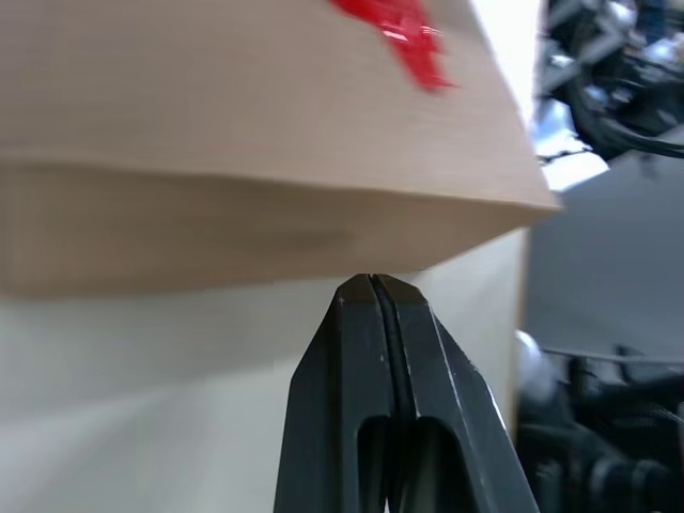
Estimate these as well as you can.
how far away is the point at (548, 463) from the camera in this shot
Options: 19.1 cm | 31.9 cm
31.9 cm
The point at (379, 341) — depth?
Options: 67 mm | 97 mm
67 mm
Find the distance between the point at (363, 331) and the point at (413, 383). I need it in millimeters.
12 mm
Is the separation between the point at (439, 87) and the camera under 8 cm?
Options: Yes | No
No
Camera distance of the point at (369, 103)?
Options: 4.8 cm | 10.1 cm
10.1 cm
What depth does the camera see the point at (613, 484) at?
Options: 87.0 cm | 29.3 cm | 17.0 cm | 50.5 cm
29.3 cm
